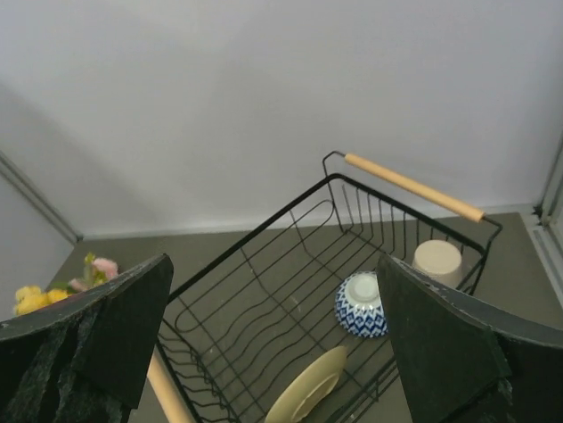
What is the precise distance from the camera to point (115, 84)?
0.670m

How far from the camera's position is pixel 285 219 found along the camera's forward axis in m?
0.835

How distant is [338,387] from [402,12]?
0.578m

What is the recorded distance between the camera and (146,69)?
2.097 feet

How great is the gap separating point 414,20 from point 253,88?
11.19 inches

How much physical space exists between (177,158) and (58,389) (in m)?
0.740

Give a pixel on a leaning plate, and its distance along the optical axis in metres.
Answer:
(309, 390), 0.450 metres

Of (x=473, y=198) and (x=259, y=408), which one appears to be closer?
(x=259, y=408)

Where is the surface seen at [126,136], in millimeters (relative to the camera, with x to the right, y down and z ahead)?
(-334, -161, 753)

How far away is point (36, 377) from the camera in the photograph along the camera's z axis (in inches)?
2.60

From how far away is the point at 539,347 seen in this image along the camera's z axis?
0.193ft

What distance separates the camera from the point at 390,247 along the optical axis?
0.697 m

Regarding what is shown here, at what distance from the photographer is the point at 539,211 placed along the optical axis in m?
0.718

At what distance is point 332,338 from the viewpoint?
0.591 m

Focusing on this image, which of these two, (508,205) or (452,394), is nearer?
(452,394)

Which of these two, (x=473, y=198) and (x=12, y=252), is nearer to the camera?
(x=473, y=198)

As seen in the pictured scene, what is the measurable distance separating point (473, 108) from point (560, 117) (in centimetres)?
14.7

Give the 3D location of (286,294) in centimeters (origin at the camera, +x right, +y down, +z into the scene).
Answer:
(1.0, 16.4, 68.7)

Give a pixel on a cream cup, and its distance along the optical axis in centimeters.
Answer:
[438,261], 48.5 centimeters
